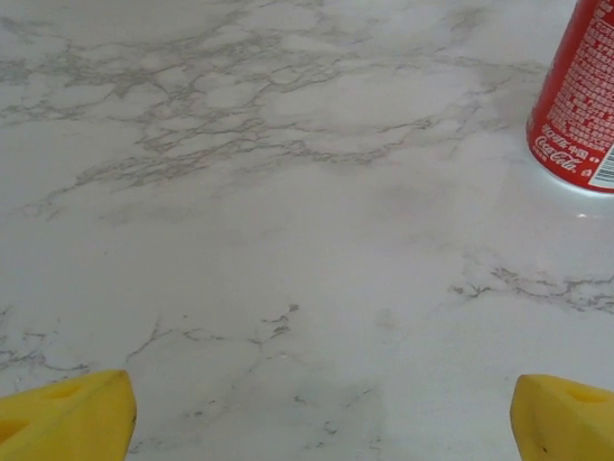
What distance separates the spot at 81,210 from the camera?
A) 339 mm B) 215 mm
B
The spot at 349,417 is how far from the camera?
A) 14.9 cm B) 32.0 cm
A
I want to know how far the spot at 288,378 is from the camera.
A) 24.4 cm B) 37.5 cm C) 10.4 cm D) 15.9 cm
D
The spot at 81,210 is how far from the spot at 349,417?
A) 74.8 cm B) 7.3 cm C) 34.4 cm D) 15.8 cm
D
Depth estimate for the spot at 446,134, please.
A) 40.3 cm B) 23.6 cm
B
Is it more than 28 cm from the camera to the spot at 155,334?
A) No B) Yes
A
